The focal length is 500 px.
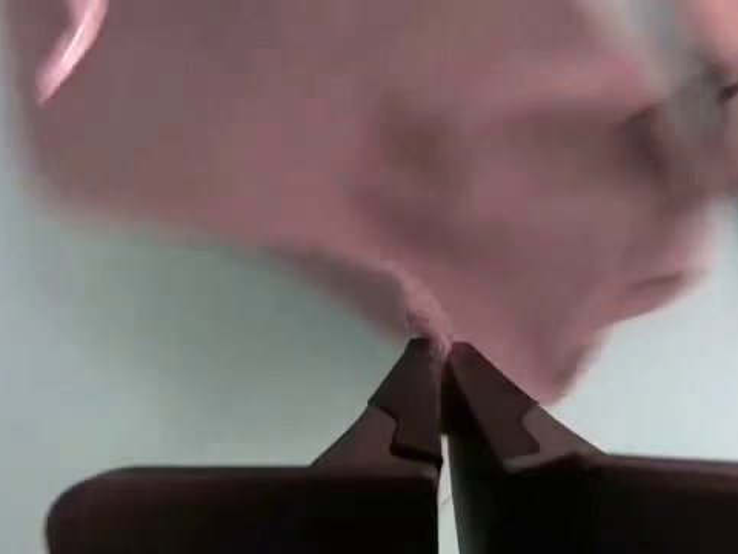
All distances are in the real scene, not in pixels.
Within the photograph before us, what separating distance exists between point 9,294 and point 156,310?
2.71 inches

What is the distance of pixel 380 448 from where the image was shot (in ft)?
0.202

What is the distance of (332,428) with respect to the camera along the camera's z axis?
29.2 centimetres

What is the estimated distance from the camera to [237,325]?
0.287 meters

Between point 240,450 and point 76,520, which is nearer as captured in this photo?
point 76,520

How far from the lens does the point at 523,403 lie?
7.4cm

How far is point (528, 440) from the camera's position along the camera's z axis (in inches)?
2.48

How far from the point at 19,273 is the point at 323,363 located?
0.545 ft

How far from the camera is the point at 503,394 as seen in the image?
0.077 metres

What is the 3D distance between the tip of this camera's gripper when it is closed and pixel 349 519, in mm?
76

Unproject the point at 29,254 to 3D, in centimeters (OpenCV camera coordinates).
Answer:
(-17.6, -1.2, 26.2)

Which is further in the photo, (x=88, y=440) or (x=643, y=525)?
(x=88, y=440)

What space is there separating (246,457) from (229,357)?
2.18 inches

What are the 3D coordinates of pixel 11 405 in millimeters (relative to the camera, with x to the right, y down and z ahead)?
(-173, 62, 244)

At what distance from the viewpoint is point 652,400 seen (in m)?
0.374

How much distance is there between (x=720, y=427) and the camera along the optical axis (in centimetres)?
39.1

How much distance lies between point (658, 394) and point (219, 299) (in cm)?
33.1

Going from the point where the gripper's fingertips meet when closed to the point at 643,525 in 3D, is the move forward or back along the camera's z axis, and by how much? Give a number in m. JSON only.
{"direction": "back", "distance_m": 0.074}

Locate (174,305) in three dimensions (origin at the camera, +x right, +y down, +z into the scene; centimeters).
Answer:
(-10.8, 1.6, 27.9)

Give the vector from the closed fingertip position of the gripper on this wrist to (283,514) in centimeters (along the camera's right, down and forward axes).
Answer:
(-1.9, -0.2, -7.4)

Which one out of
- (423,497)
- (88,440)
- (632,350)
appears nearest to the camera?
(423,497)

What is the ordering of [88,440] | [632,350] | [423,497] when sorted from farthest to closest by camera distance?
1. [632,350]
2. [88,440]
3. [423,497]

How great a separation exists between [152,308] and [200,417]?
0.212 ft

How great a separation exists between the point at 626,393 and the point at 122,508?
0.399 m

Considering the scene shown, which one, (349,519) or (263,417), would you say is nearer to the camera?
(349,519)

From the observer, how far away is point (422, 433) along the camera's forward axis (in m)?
0.066

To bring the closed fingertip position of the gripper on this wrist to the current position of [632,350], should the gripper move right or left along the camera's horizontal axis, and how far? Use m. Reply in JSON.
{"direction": "right", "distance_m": 0.190}
